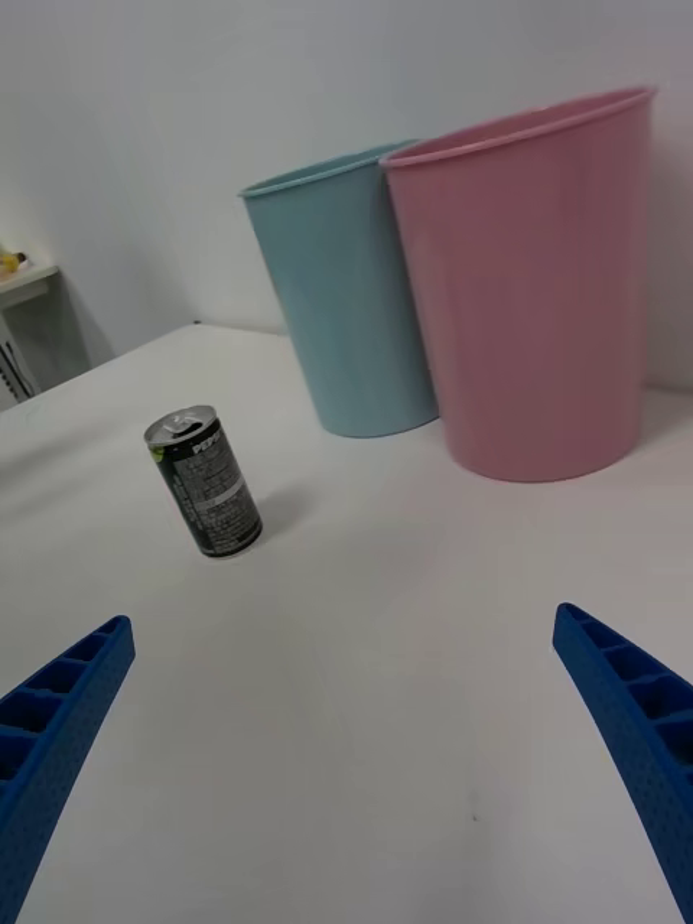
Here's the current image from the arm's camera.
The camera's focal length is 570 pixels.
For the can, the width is 49mm.
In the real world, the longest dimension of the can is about 112mm.
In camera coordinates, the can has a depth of 377mm.
